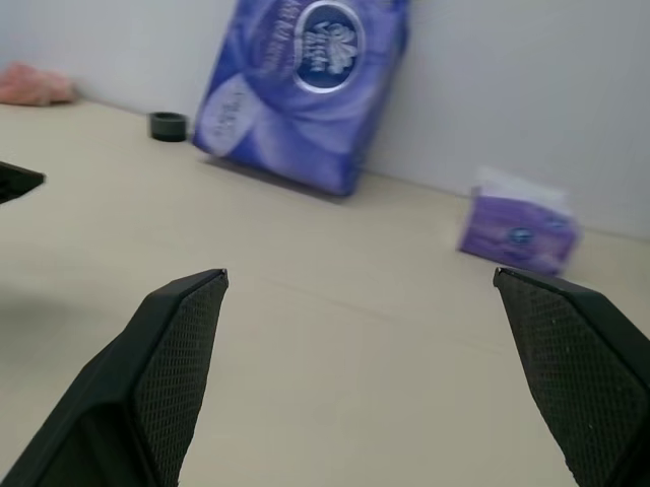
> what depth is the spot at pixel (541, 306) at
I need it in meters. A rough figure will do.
0.08 meters
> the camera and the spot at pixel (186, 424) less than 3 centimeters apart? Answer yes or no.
no
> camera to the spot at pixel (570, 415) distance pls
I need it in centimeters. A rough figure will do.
7 centimeters
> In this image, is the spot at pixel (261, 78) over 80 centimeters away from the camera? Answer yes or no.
no
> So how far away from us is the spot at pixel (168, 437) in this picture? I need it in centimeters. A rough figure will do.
7 centimeters
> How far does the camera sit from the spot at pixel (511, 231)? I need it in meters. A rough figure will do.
0.46 meters
